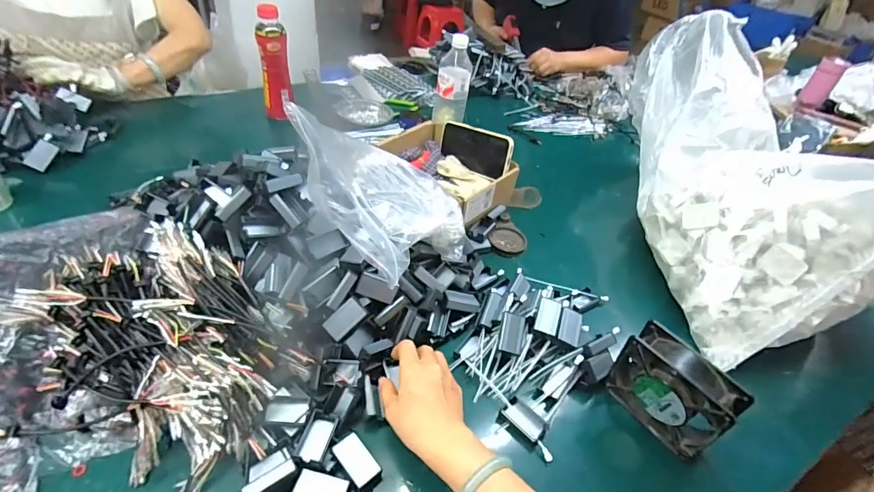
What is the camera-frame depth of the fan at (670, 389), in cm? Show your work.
Edge pixels: (625, 342), (730, 428)
Actual size parallel to the image plane ≈ 15.3 cm
Size in the image = √((730 − 625)² + (428 − 342)²) = 136 px
Focal length ≈ 430 px
Depth = focal length × actual size / size in the image = 430 × 15.3 / 136 = 48.4 cm
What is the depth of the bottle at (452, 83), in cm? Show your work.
Edge pixels: (460, 33), (447, 121)
Actual size parallel to the image plane ≈ 19.2 cm
Size in the image = √((460 − 447)² + (121 − 33)²) = 89 px
Depth = focal length × actual size / size in the image = 430 × 19.2 / 89 = 92.8 cm
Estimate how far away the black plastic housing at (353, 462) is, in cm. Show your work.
Edge pixels: (340, 440), (373, 485)
Actual size parallel to the image plane ≈ 5.9 cm
Size in the image = √((373 − 340)² + (485 − 440)²) = 56 px
Depth = focal length × actual size / size in the image = 430 × 5.9 / 56 = 45.3 cm
